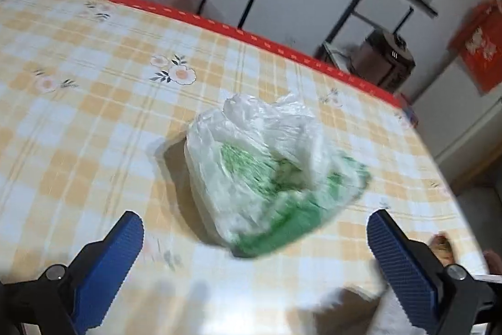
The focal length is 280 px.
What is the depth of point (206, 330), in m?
0.185
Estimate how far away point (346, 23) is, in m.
1.350
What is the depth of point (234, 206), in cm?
22.0
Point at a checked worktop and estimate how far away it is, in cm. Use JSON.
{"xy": [27, 117], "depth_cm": 22.3}
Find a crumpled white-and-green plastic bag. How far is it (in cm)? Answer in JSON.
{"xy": [269, 172], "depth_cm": 24.6}
